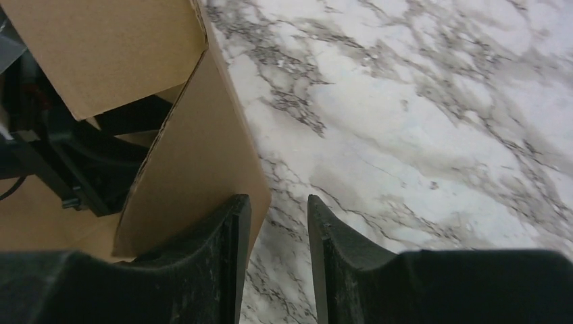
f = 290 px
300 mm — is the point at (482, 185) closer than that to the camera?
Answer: Yep.
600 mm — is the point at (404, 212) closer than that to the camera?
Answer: Yep.
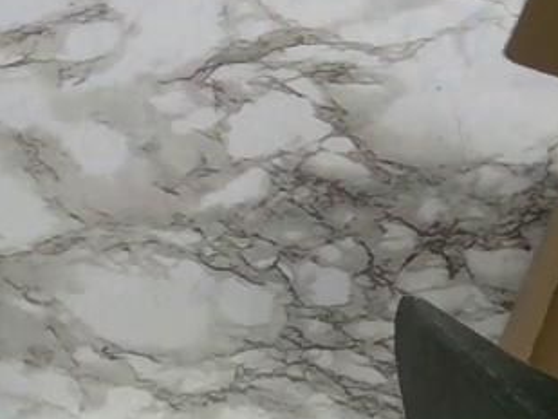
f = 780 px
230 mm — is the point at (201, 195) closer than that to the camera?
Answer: Nope.
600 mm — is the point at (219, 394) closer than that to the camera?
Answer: Yep.
